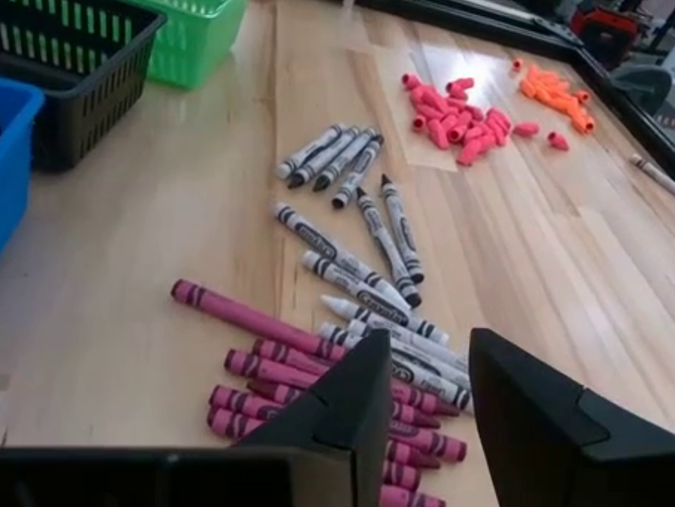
Query: Checking: how far is point (x=447, y=272) from my camera right now, in centimetres?
Result: About 27 cm
Query: At what distance from the camera does point (x=96, y=273) appear, in centimetres?
Result: About 22 cm
Query: Depth of point (x=298, y=188) from the viewer, in centimetres?
Result: About 29 cm
